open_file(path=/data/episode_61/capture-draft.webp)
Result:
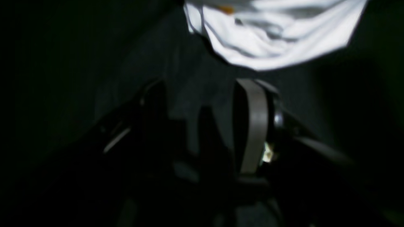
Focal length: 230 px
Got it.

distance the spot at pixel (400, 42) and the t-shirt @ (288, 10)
5.1 inches
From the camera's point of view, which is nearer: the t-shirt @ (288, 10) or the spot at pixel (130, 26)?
The t-shirt @ (288, 10)
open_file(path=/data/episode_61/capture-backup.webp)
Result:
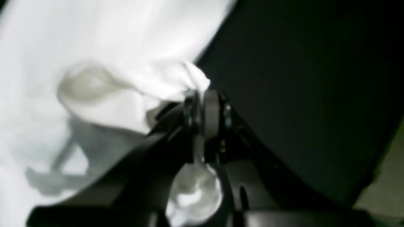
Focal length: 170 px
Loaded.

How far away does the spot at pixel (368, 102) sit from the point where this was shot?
10.8 inches
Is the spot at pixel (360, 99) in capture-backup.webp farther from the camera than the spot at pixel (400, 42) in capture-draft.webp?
Yes
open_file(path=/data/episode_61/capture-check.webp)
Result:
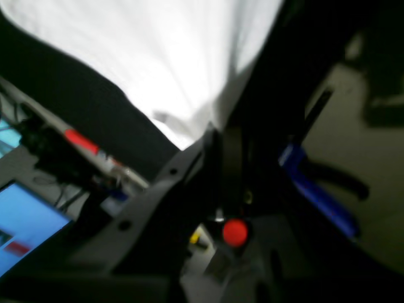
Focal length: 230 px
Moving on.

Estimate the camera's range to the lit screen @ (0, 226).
32.6 inches
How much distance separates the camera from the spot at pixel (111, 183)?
24.5 inches
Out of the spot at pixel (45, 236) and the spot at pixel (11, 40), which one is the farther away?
The spot at pixel (45, 236)
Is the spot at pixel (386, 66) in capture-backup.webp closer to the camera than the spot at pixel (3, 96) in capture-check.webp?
Yes
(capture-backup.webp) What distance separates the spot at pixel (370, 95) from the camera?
10.8 inches
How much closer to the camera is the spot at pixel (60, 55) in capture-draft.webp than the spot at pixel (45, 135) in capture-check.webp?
11.3 inches
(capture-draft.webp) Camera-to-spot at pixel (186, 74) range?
9.9 inches
